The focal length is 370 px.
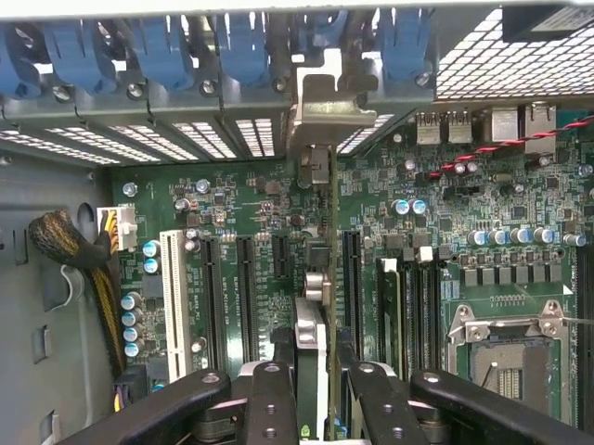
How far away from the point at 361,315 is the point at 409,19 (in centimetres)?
16.4

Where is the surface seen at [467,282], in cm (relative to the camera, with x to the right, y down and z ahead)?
(10.1, 3.3, 21.5)

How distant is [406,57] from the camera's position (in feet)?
0.303

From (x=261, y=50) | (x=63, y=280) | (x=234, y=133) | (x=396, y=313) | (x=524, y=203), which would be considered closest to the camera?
(x=261, y=50)

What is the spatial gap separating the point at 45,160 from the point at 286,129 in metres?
0.111

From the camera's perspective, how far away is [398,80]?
100 millimetres

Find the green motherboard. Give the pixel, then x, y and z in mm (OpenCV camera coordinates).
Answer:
[242, 223], at (-31, -2, 213)

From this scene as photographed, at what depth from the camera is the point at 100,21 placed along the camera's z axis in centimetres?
9.0

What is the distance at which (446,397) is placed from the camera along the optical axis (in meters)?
0.091

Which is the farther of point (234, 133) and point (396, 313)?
point (396, 313)

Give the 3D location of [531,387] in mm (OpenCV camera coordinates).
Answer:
(145, 99, 223)

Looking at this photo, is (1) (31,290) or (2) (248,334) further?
(2) (248,334)

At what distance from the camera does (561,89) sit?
0.172 meters

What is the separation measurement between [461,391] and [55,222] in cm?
15.3

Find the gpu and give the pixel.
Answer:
(331, 279)

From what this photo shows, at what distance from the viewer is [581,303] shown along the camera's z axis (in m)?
0.222

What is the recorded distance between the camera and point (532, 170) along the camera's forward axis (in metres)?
0.215

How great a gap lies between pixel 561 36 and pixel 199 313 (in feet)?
0.657

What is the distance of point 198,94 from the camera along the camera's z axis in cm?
10.2
